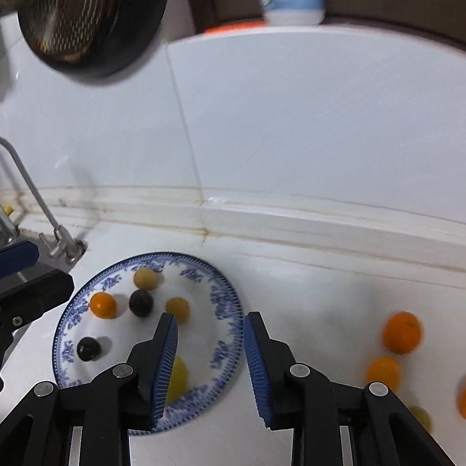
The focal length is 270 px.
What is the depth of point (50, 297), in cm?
10.8
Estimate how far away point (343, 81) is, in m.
0.183
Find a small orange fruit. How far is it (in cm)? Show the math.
Pixel: (103, 305)
Edges: (103, 291), (103, 319)
Size in pixels = 319 - 291 = 28 px
True size ≈ 3.1 cm
Distance = focal length × true size / size in pixels = 270 × 3.1 / 28 = 29.9 cm
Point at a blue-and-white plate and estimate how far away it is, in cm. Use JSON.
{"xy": [228, 296], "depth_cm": 27.4}
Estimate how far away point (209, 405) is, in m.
0.207
